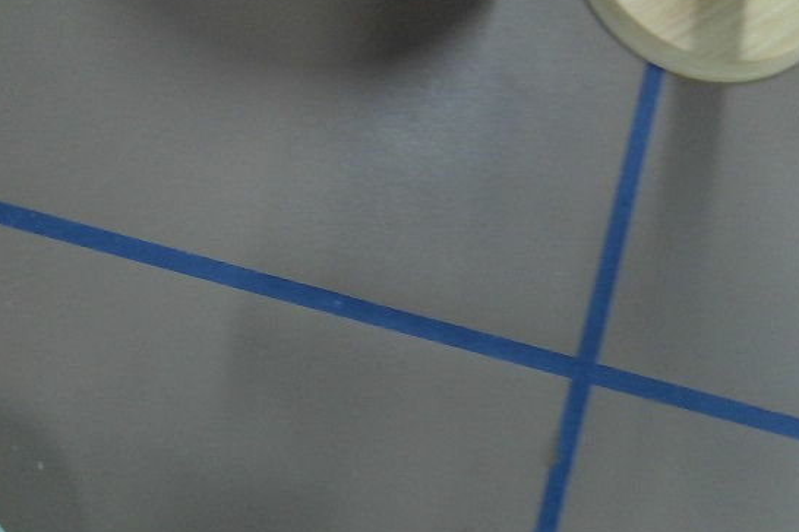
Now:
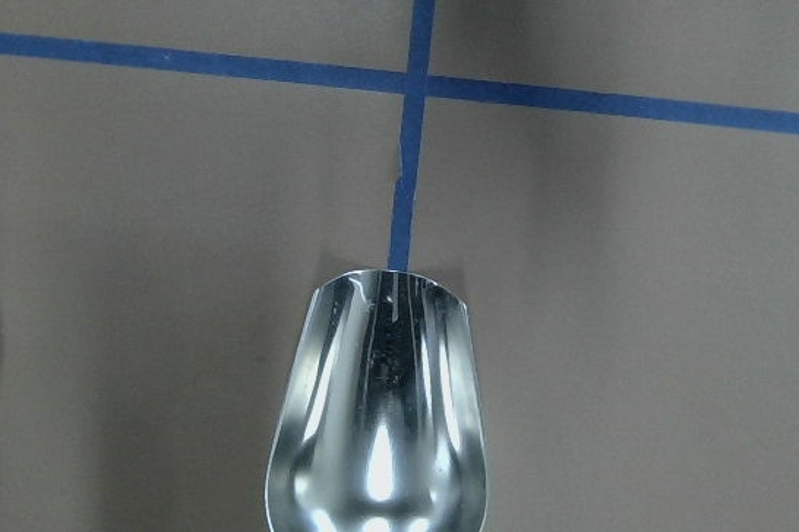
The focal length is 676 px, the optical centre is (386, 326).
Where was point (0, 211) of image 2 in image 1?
[122, 429]
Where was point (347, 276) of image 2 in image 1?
out of view
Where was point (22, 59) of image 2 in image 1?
[185, 276]
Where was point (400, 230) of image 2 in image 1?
[547, 520]
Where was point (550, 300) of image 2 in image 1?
out of view
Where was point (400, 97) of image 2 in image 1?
[565, 380]
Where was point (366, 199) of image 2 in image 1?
[516, 481]
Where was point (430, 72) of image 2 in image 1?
[599, 361]
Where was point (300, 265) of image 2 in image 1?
out of view
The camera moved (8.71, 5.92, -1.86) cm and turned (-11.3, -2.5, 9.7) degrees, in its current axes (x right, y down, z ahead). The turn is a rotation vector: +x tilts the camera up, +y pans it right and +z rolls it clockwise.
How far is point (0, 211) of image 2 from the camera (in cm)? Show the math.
In image 1: (122, 429)
Lens distortion: small
With the camera's turn undone = (122, 429) rotated by (11.3, 2.5, -9.7) degrees = (169, 334)
Shift in x = 169 - 0 = 169 px
Pixels from centre = 169 - 386 = -217 px
Depth = (focal length * move right - pixels from centre * move ahead) / shift = (676 * 8.71 - (-217) * (-1.86)) / 169 = (5887.96 - 403.62) / 169 = 5484.34 / 169 = 32.5 cm
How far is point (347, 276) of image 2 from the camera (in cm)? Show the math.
In image 1: out of view, so can't triangulate
Depth ~ 32.0 cm
